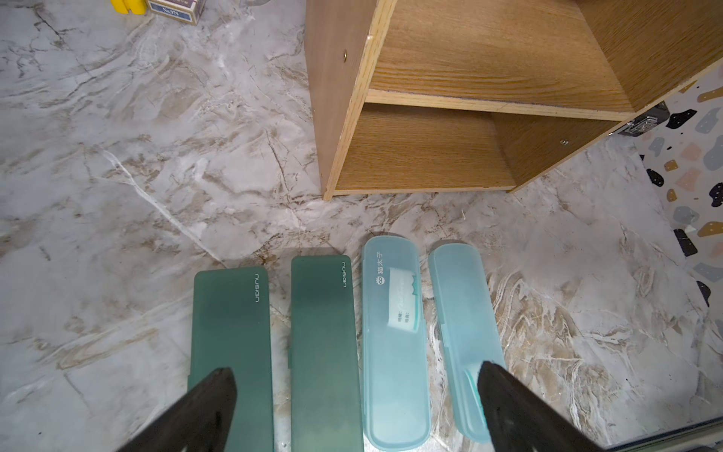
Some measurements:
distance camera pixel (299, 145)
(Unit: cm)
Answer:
35.1 centimetres
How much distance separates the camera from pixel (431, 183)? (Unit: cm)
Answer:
36.1 centimetres
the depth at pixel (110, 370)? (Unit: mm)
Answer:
232 millimetres
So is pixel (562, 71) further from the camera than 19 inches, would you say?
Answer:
no
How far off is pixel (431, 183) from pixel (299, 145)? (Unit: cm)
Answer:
19.2 centimetres
